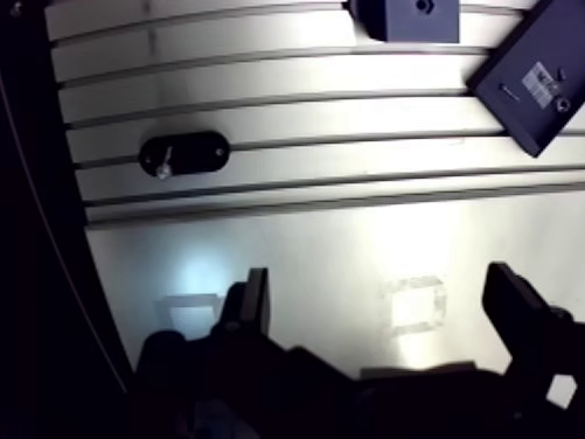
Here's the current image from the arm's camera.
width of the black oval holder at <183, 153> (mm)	47
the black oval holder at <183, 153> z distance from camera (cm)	47.8
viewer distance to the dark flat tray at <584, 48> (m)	0.451
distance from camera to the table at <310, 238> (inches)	21.2
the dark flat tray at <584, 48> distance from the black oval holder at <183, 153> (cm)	50.9
